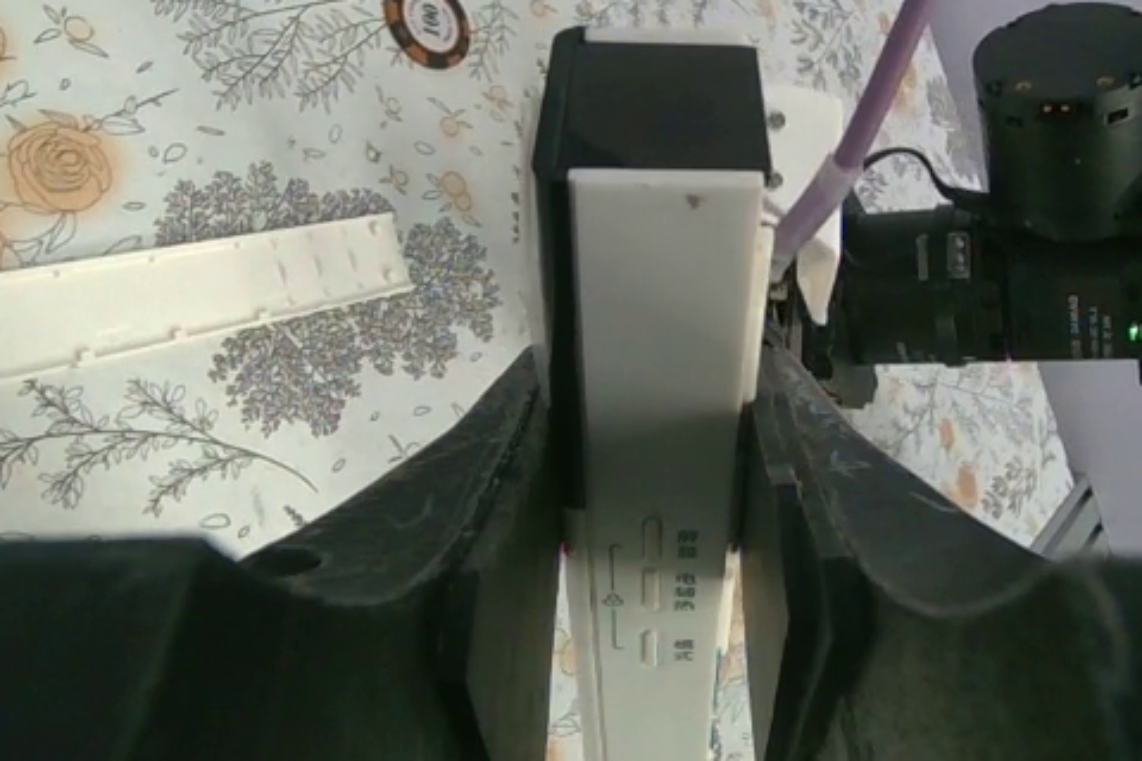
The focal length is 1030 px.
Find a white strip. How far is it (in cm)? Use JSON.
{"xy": [20, 324], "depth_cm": 26.6}
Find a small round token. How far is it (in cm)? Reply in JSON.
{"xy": [419, 5], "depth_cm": 40.4}
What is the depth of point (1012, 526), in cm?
71.9
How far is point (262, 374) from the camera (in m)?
0.318
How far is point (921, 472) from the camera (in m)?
0.636
